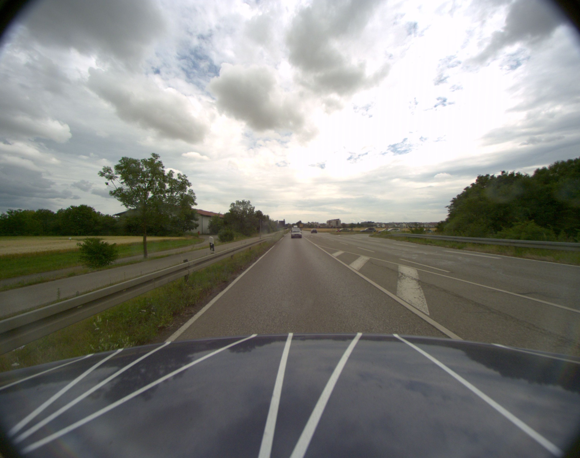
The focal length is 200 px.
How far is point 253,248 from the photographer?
14827 millimetres

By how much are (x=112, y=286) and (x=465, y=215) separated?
25.6 metres

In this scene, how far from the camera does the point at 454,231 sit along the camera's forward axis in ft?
68.5

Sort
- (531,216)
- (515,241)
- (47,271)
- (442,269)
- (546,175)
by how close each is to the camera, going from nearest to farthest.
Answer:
(442,269) → (515,241) → (47,271) → (531,216) → (546,175)

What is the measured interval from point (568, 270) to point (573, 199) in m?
18.8

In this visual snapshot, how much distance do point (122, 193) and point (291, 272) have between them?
11810 mm

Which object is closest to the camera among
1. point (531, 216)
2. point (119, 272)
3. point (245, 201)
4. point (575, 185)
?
point (119, 272)

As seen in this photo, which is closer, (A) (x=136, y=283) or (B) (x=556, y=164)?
(A) (x=136, y=283)

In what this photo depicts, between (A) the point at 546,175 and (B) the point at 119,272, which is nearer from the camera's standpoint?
(B) the point at 119,272

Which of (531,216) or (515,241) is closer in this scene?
(515,241)

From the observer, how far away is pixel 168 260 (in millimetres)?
12744

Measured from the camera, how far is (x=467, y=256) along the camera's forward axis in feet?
34.0

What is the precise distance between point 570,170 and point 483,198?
45.4 feet

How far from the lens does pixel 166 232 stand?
49367 mm

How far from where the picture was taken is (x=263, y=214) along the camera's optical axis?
71897mm

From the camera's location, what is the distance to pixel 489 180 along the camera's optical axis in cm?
2882

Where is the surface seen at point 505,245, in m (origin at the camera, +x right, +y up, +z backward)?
(10.70, -0.72, -10.17)

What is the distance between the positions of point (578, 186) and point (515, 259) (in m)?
23.1

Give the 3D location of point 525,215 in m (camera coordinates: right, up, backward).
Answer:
(21.26, 1.39, -18.48)

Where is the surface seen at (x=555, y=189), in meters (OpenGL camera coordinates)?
(23.97, 3.73, -18.44)

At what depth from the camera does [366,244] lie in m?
18.6

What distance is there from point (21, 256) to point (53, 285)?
638 inches

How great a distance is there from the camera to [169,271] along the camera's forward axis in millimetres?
8985
